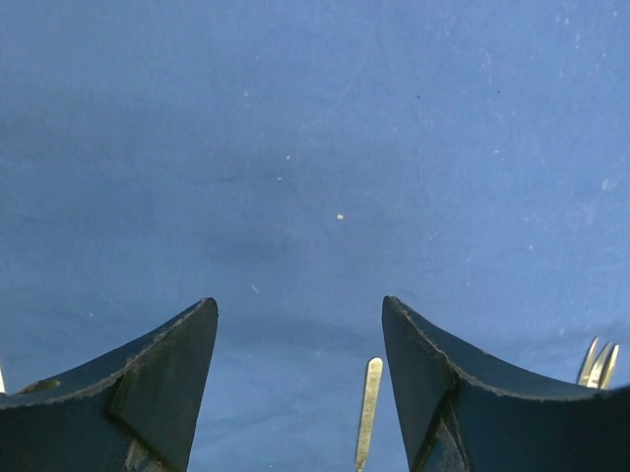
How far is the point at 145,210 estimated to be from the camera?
0.210 meters

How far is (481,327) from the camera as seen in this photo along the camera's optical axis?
0.942ft

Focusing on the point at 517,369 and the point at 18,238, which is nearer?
the point at 517,369

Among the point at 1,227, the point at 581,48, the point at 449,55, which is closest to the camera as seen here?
the point at 1,227

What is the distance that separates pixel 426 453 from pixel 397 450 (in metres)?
0.243

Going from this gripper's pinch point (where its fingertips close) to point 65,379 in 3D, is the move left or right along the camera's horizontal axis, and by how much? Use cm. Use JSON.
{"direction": "left", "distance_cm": 4.4}

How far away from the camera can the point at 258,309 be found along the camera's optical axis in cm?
24.0

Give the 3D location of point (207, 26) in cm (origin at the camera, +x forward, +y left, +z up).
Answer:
(19.6, 5.9, 11.0)

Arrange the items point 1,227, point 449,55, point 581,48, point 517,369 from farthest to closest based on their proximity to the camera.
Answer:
point 581,48 → point 449,55 → point 1,227 → point 517,369

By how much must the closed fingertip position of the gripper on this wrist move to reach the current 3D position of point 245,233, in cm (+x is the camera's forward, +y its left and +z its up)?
(7.8, 3.6, 2.8)

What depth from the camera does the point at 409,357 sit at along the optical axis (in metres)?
0.107

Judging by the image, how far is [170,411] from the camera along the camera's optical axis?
0.099m

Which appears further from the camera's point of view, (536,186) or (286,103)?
(536,186)

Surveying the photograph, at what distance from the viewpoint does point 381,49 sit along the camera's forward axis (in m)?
0.222

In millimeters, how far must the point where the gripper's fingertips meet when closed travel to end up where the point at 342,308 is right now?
111

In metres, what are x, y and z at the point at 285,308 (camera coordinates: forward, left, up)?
(0.245, 0.023, -0.044)

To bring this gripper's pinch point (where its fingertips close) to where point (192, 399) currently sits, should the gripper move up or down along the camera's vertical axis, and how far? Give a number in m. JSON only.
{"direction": "down", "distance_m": 0.025}

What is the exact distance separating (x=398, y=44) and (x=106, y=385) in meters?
0.225

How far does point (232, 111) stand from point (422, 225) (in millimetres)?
139

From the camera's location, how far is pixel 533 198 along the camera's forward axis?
10.73 inches

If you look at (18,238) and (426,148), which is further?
(426,148)

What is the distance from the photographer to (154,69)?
19.5cm

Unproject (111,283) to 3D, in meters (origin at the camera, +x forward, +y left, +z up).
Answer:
(0.213, 0.117, -0.025)

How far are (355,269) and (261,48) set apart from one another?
142 millimetres

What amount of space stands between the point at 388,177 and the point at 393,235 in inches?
1.50

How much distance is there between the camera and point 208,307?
0.137 m

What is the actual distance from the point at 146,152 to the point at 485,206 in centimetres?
21.7
